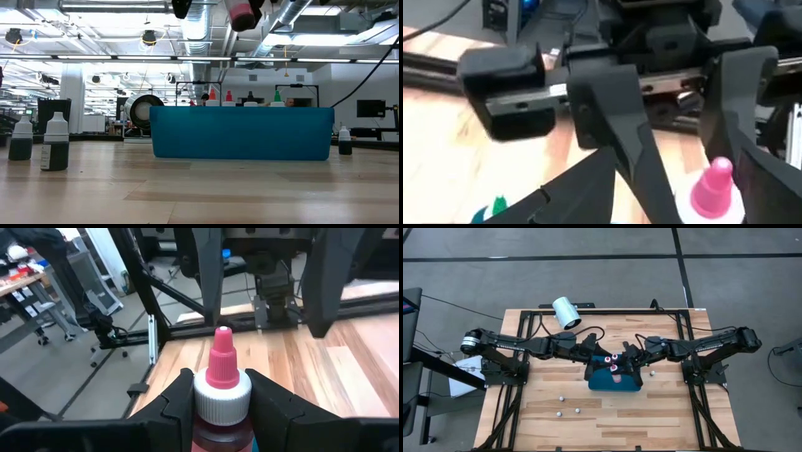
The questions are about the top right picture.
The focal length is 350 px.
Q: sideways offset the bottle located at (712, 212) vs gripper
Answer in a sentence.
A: The lateral move that lines the hand up with the bottle located at (712, 212) is 1.3 centimetres right.
